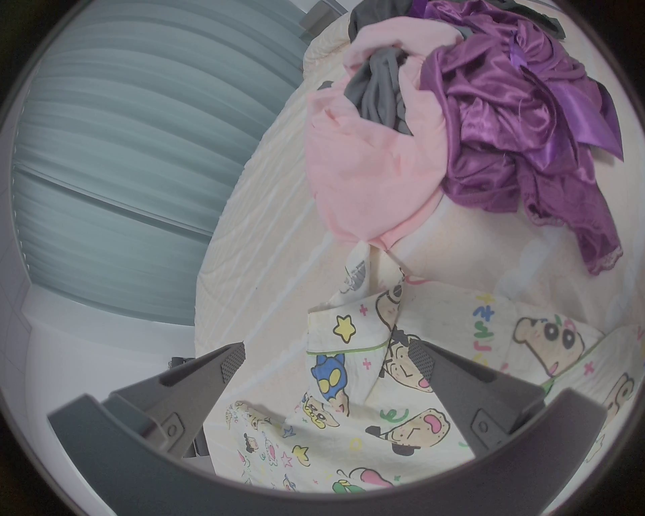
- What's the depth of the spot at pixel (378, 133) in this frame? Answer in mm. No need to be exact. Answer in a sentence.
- From the viewpoint of this photo, the spot at pixel (378, 133) is 111 mm away.
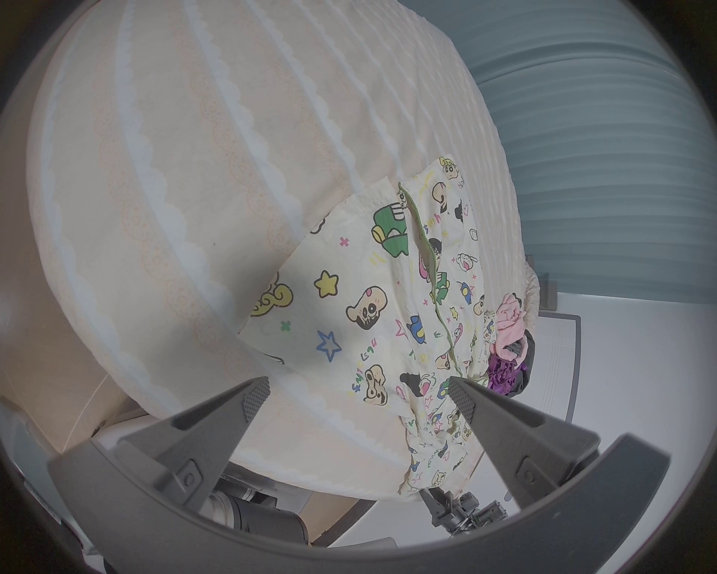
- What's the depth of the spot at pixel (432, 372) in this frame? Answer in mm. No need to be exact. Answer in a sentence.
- From the viewpoint of this photo, the spot at pixel (432, 372) is 268 mm away.
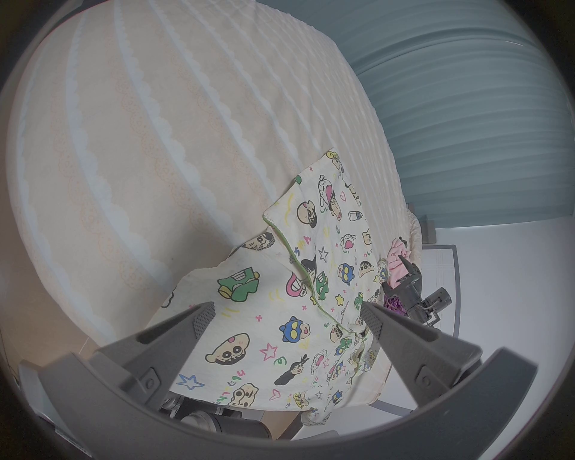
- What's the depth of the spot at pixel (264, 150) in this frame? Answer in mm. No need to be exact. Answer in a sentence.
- From the viewpoint of this photo, the spot at pixel (264, 150) is 193 mm away.
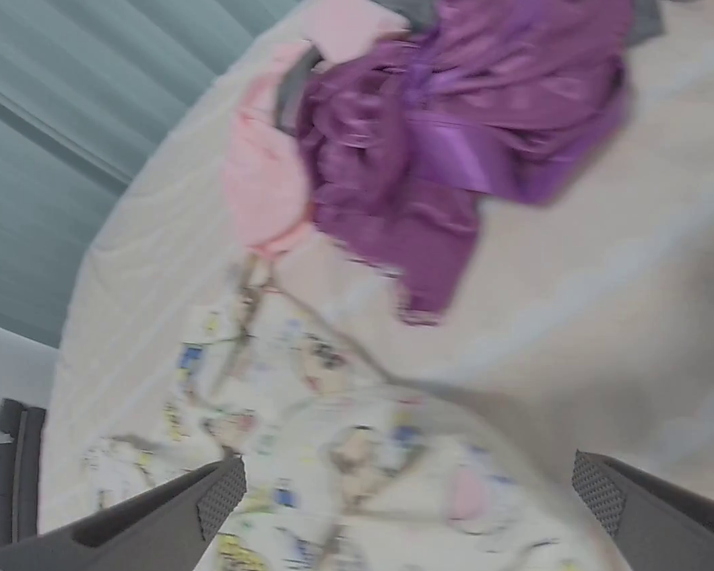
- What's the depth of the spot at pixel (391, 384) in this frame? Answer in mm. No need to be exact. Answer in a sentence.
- From the viewpoint of this photo, the spot at pixel (391, 384) is 186 mm away.
